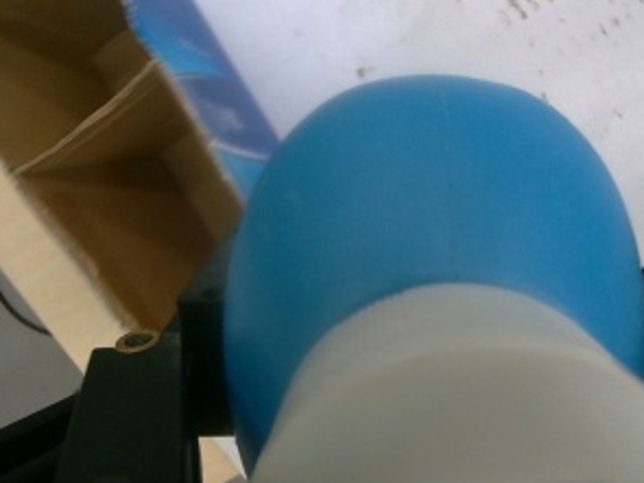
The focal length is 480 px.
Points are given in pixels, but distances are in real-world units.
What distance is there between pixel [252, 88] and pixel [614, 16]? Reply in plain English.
About 0.284 metres apart.
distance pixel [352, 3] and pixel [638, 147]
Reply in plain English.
My estimate is 0.251 metres.
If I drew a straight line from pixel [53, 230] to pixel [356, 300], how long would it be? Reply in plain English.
Approximately 0.233 metres.
